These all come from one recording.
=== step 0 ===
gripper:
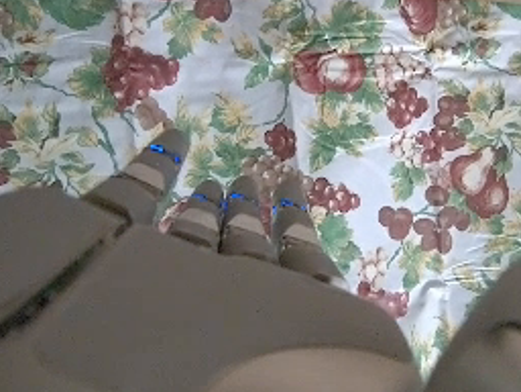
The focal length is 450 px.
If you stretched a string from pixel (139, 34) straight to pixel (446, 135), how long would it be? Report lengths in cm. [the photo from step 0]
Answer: about 41.5 cm
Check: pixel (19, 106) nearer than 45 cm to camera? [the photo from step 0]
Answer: no
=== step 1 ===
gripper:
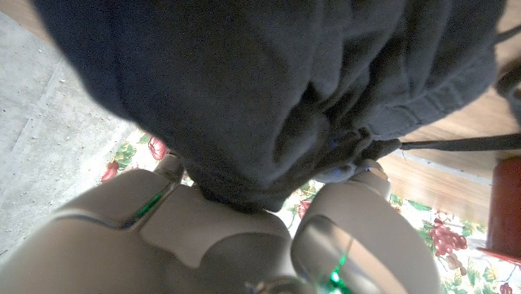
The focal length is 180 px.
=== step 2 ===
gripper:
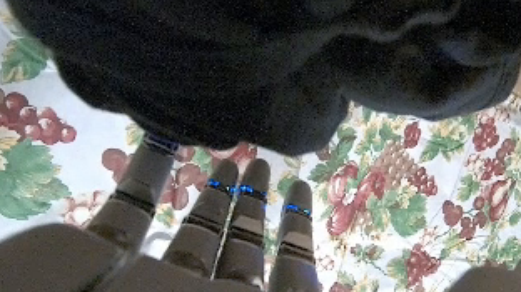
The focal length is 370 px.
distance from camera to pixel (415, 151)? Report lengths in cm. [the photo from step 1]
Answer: about 20.7 cm
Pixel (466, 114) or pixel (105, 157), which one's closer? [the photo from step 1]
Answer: pixel (466, 114)
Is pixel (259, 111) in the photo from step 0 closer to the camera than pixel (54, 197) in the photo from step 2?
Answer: no
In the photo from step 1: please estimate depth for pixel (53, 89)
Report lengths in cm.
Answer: about 30.8 cm
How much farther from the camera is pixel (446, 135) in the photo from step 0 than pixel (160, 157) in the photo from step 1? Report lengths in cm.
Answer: 11.9 cm
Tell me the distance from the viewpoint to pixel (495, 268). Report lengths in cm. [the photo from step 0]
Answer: about 58.8 cm
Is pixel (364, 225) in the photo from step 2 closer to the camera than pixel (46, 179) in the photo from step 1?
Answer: no
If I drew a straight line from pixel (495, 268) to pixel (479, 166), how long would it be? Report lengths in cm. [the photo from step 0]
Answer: about 13.0 cm
